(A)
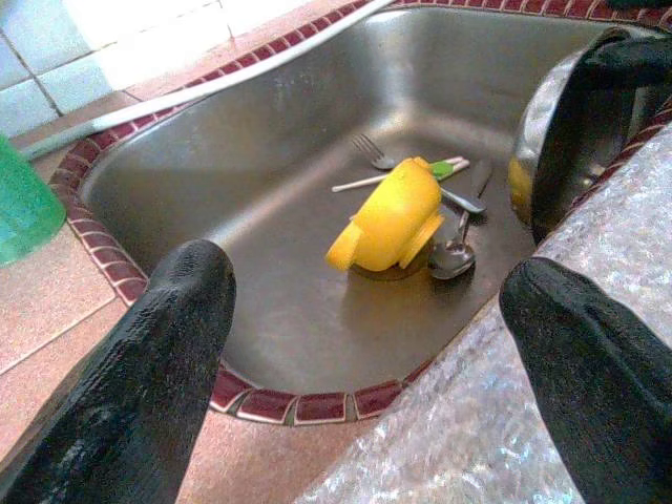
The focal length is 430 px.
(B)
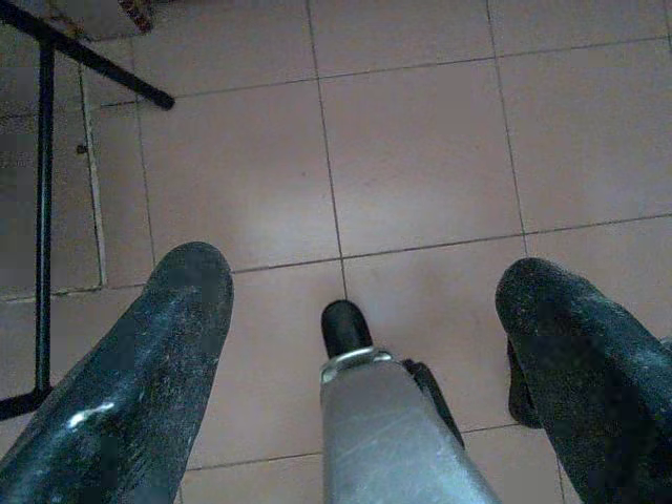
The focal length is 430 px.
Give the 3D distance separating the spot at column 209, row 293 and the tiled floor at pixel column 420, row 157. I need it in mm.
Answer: 628
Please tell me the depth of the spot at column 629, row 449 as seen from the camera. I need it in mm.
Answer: 61
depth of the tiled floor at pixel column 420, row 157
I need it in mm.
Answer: 672
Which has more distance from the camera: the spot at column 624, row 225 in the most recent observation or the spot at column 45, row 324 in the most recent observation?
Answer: spot at column 624, row 225 in the most recent observation
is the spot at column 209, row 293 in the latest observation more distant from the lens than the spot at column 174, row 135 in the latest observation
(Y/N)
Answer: N
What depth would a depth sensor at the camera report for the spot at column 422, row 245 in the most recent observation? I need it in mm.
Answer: 664
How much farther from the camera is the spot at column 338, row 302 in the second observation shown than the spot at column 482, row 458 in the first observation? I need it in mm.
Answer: 535
